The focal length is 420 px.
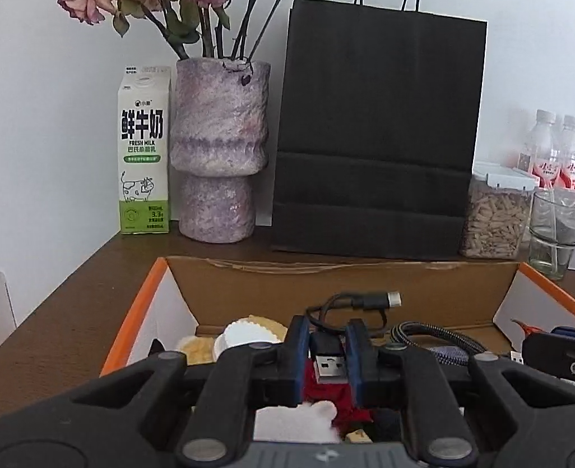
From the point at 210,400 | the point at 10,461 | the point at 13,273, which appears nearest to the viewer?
the point at 10,461

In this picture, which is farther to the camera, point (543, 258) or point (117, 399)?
point (543, 258)

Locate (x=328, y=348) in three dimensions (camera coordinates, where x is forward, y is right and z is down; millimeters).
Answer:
(129, 13, 36)

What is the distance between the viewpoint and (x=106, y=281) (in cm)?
43.7

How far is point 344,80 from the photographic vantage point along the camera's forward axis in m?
0.491

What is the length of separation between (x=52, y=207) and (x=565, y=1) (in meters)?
0.967

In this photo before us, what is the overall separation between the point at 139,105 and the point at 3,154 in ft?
1.198

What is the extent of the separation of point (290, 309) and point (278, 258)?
18.3cm

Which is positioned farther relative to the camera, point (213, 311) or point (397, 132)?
point (397, 132)

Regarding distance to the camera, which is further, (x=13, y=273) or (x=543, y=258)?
(x=13, y=273)

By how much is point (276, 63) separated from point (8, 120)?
506 millimetres

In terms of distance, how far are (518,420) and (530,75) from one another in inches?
26.41

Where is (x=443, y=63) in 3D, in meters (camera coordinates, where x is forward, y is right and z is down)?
(0.467, 0.192, -0.214)

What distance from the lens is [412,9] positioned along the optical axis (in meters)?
0.535

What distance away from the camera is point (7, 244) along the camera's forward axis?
708 mm

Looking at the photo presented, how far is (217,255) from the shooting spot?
1.755ft

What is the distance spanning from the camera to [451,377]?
8.8cm

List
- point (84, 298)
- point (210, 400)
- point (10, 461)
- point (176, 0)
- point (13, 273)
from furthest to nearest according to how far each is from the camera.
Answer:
point (13, 273), point (176, 0), point (84, 298), point (210, 400), point (10, 461)

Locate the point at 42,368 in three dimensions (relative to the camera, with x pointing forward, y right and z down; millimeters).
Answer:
(286, -201, 109)

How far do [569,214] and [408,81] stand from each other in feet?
0.926

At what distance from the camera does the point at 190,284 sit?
13.43 inches

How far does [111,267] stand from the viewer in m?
0.470

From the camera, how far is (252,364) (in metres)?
0.097
